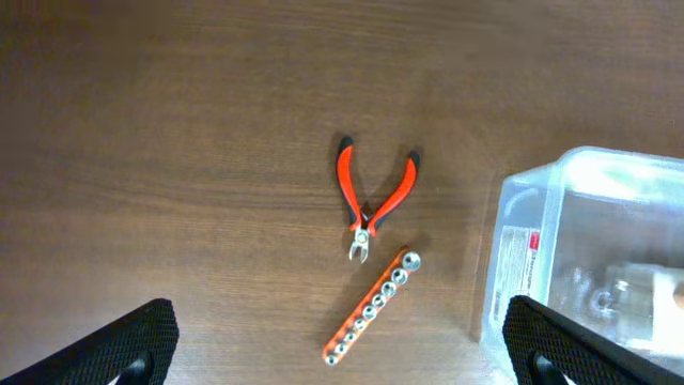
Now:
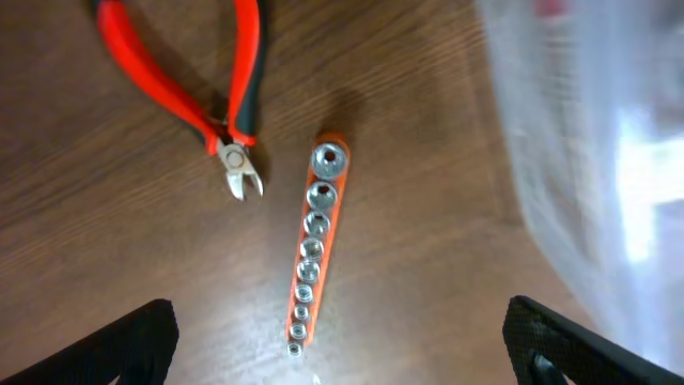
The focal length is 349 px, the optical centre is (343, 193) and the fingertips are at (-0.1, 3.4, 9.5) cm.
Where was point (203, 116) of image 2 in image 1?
[360, 210]
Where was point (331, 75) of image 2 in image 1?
[423, 224]
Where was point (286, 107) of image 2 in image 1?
[395, 226]
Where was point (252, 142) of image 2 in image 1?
[374, 234]
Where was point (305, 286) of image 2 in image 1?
[362, 320]
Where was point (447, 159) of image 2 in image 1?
[454, 288]
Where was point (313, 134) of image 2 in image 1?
[400, 245]
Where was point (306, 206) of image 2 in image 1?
[385, 277]
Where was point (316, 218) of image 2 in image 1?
[389, 286]
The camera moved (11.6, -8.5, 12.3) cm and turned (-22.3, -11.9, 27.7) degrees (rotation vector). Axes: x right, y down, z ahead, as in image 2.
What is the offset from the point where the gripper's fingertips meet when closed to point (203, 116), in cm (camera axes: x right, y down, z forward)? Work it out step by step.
Same point in image 1: (360, 210)
Lens distortion: small
With the camera's turn undone = (360, 210) rotated by (22.3, 11.9, -27.7) degrees = (408, 43)
Parallax in x = 408 − 203 = 205 px
Pixels from centre = 408 − 343 = 65 px
Depth = (focal length × move right − pixels from centre × move ahead) ÷ parallax = (349 × 11.6 − 65 × 12.3) ÷ 205 = (4048.4 − 799.5) ÷ 205 = 3248.9 ÷ 205 = 15.8 cm
Right of the camera = (x − centre x) × depth ÷ focal length = (203 − 343) × 15.8 ÷ 349 = -6.3 cm
Down from the camera = (y − centre y) × depth ÷ focal length = (116 − 193) × 15.8 ÷ 349 = -3.5 cm
From the fingertips = (right, down, depth) − fingertips = (-6.3, -3.5, 15.8) − (-0.1, 3.4, 9.5) = (-6.2, -6.9, 6.3) cm
Between the fingers? no
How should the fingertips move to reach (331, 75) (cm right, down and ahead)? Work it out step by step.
Same point in image 1: (423, 224)
Lens distortion: small
With the camera's turn undone = (423, 224) rotated by (22.3, 11.9, -27.7) degrees = (481, 19)
Parallax in x = 481 − 331 = 150 px
Pixels from centre = 481 − 343 = 138 px
Depth = (focal length × move right − pixels from centre × move ahead) ÷ parallax = (349 × 11.6 − 138 × 12.3) ÷ 150 = (4048.4 − 1697.4) ÷ 150 = 2351 ÷ 150 = 15.7 cm
Right of the camera = (x − centre x) × depth ÷ focal length = (331 − 343) × 15.7 ÷ 349 = -0.5 cm
Down from the camera = (y − centre y) × depth ÷ focal length = (75 − 193) × 15.7 ÷ 349 = -5.3 cm
From the fingertips = (right, down, depth) − fingertips = (-0.5, -5.3, 15.7) − (-0.1, 3.4, 9.5) = (-0.4, -8.7, 6.2) cm
Between the fingers? no
